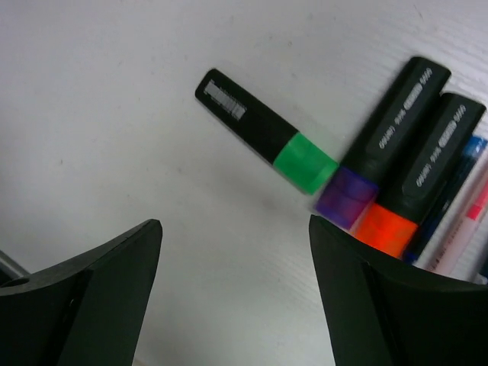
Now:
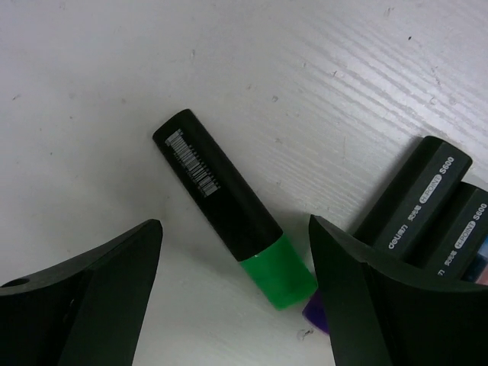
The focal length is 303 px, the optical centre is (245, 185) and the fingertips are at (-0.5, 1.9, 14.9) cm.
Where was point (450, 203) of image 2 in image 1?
[433, 109]
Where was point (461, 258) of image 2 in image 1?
[446, 156]
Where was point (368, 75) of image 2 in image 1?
[362, 16]
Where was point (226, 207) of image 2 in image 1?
[254, 123]
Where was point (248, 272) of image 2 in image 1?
[277, 168]
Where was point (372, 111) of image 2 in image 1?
[366, 44]
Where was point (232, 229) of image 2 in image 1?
[259, 138]
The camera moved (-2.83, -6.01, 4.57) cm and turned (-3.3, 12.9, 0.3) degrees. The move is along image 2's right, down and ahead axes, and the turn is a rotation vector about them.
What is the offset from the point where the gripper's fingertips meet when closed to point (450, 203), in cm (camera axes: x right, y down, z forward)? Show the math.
In image 1: (433, 109)
Lens distortion: small
Without the rotation = (433, 109) rotated by (3.3, -12.9, -0.3) degrees = (350, 98)
Shift in y = 98 - 203 = -105 px
Pixels from centre = 98 - 185 = -87 px
Depth = (focal length * move down - pixels from centre * move ahead) / shift = (303 * (-6.01) - (-87) * 4.57) / (-105) = (-1821.03 - (-397.59)) / (-105) = -1423.44 / (-105) = 13.6 cm
Right of the camera ≈ 9.4 cm
Down from the camera ≈ 0.8 cm
From the fingertips = (right, down, depth) - fingertips = (9.4, 0.8, 13.6) - (-0.5, 1.9, 14.9) = (9.9, -1.1, -1.3) cm
Between the fingers? no
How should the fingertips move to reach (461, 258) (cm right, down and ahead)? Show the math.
In image 1: (446, 156)
Lens distortion: small
Without the rotation = (446, 156) rotated by (3.3, -12.9, -0.3) degrees = (360, 142)
Shift in y = 142 - 258 = -116 px
Pixels from centre = 142 - 185 = -43 px
Depth = (focal length * move down - pixels from centre * move ahead) / shift = (303 * (-6.01) - (-43) * 4.57) / (-116) = (-1821.03 - (-196.51)) / (-116) = -1624.52 / (-116) = 14.0 cm
Right of the camera ≈ 10.2 cm
Down from the camera ≈ 3.5 cm
From the fingertips = (right, down, depth) - fingertips = (10.2, 3.5, 14.0) - (-0.5, 1.9, 14.9) = (10.7, 1.6, -0.9) cm
Between the fingers? no
